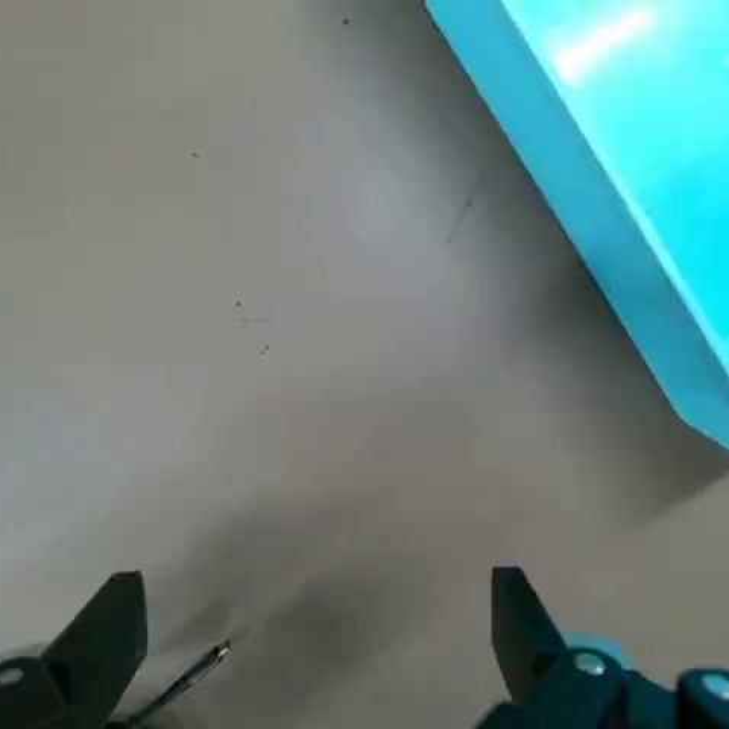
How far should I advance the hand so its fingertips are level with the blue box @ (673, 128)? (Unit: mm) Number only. 154
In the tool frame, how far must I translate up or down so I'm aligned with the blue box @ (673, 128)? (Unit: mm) 157 up
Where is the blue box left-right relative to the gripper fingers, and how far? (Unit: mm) 166 to the right
